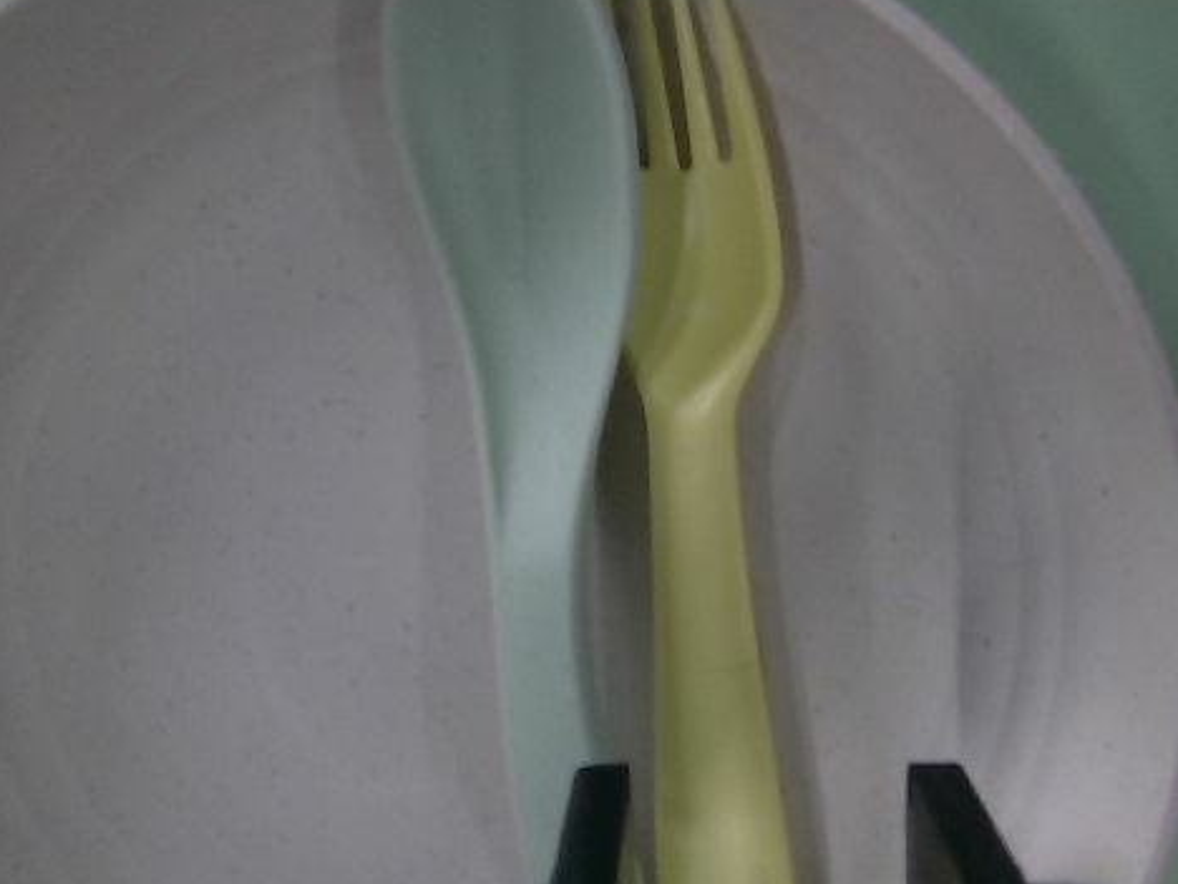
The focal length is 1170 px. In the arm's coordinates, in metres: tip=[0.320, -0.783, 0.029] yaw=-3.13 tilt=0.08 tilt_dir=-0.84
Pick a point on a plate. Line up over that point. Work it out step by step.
Plate: pixel (185, 731)
Going straight down, the gripper lands at: (766, 811)
Offset right in the picture ~ -0.091 m
Offset up in the picture ~ 0.008 m
Picture right, in the arm's axes = (cos(yaw), sin(yaw)) = (cos(-3.13), sin(-3.13)) = (-1.000, -0.012)
Picture up, in the arm's axes = (-sin(yaw), cos(yaw)) = (0.012, -1.000)
Move = offset right * picture right + offset up * picture up = -0.091 * (-1.000, -0.012) + 0.008 * (0.012, -1.000) = (0.091, -0.007) m
Goal = tip + move = (0.320, -0.783) + (0.091, -0.007) = (0.411, -0.790) m
Length of the move = sqrt(0.091**2 + (-0.007)**2) = 0.091 m
Lined up before the move (within 0.02 m)? 0.091 >= 0.02, so no
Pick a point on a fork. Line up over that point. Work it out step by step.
Fork: pixel (706, 308)
Going straight down, the gripper lands at: (766, 811)
Offset right in the picture ~ -0.007 m
Offset up in the picture ~ 0.072 m
Picture right, in the arm's axes = (cos(yaw), sin(yaw)) = (cos(-3.13), sin(-3.13)) = (-1.000, -0.012)
Picture up, in the arm's axes = (-sin(yaw), cos(yaw)) = (0.012, -1.000)
Move = offset right * picture right + offset up * picture up = -0.007 * (-1.000, -0.012) + 0.072 * (0.012, -1.000) = (0.008, -0.072) m
Goal = tip + move = (0.320, -0.783) + (0.008, -0.072) = (0.328, -0.855) m
Length of the move = sqrt(0.008**2 + (-0.072)**2) = 0.072 m
Lined up before the move (within 0.02 m)? 0.072 >= 0.02, so no
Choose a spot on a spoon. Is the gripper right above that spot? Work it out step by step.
Spoon: pixel (504, 69)
Going straight down, the gripper lands at: (766, 811)
Offset right in the picture ~ -0.035 m
Offset up in the picture ~ 0.106 m
Picture right, in the arm's axes = (cos(yaw), sin(yaw)) = (cos(-3.13), sin(-3.13)) = (-1.000, -0.012)
Picture up, in the arm's axes = (-sin(yaw), cos(yaw)) = (0.012, -1.000)
Move = offset right * picture right + offset up * picture up = -0.035 * (-1.000, -0.012) + 0.106 * (0.012, -1.000) = (0.036, -0.106) m
Goal = tip + move = (0.320, -0.783) + (0.036, -0.106) = (0.356, -0.889) m
Length of the move = sqrt(0.036**2 + (-0.106)**2) = 0.112 m
Lined up (within 0.02 m)? 0.112 >= 0.02, so no
